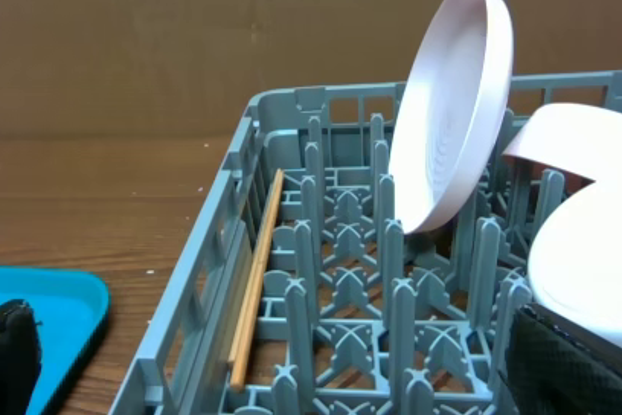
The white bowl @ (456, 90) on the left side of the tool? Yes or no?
No

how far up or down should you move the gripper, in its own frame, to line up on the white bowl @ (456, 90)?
The TCP, moving up or down in the gripper's own frame to center on the white bowl @ (456, 90), needs to go 4.7 centimeters down.

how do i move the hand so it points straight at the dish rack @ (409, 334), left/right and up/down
Jog 6.8 centimeters right and 11.6 centimeters down.

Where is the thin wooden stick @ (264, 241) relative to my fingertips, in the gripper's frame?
Move 0.7 centimeters left, 15.5 centimeters down and 24.7 centimeters forward.

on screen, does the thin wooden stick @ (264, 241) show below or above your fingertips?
In the image, the thin wooden stick @ (264, 241) is above the fingertips.

